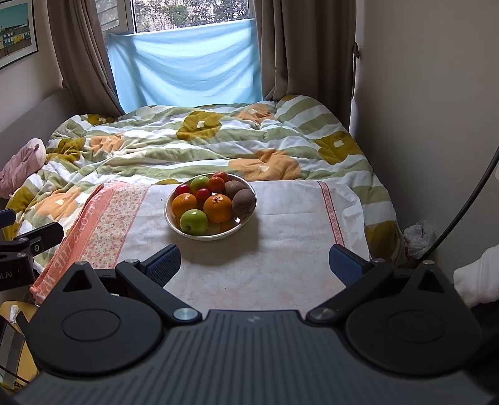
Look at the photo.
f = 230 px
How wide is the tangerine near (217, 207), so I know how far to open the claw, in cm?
6 centimetres

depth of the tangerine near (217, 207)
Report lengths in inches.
18 inches

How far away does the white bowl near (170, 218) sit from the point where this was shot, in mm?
470 millimetres

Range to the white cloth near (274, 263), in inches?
16 inches

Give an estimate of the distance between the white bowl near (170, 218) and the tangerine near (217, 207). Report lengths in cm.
11 centimetres

